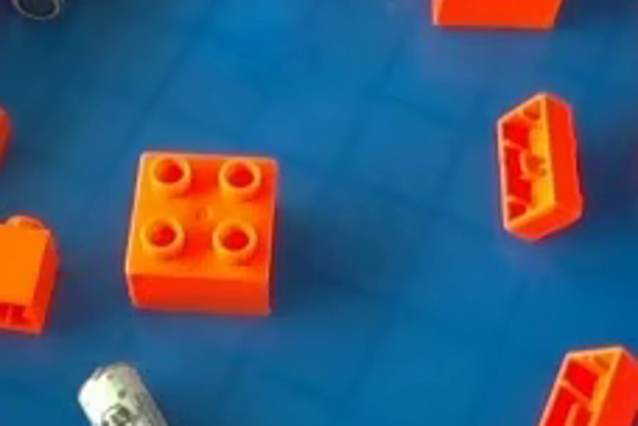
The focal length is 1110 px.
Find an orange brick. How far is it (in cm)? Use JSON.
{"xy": [205, 208], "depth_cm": 23.3}
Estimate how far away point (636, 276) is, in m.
0.236
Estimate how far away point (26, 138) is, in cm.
26.6
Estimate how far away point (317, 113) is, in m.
0.264
